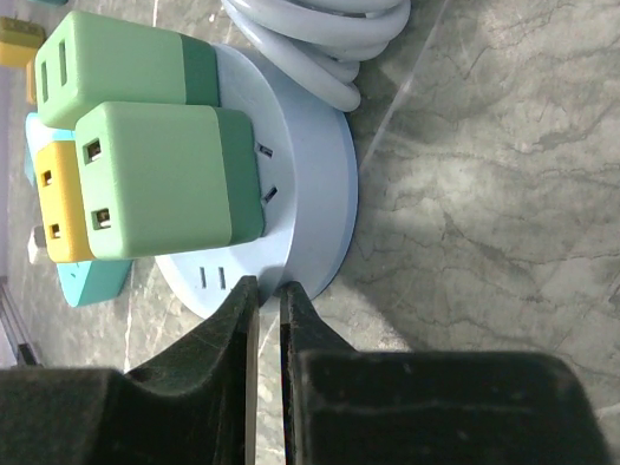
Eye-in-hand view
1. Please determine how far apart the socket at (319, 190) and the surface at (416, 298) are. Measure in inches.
1.7
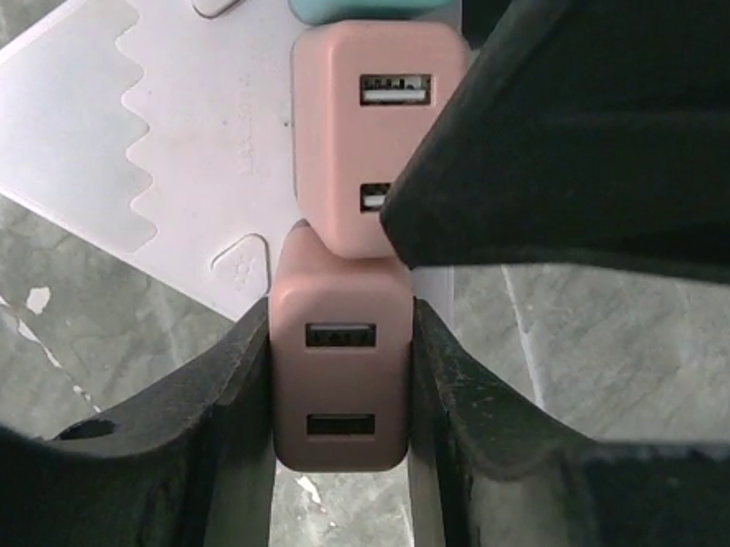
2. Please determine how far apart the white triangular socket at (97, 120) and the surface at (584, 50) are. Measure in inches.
4.3
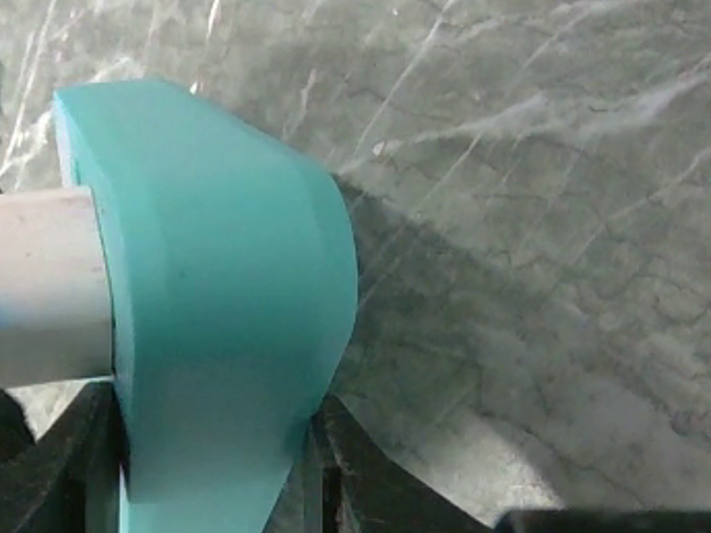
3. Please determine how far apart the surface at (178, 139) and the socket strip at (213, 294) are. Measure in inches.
1.4
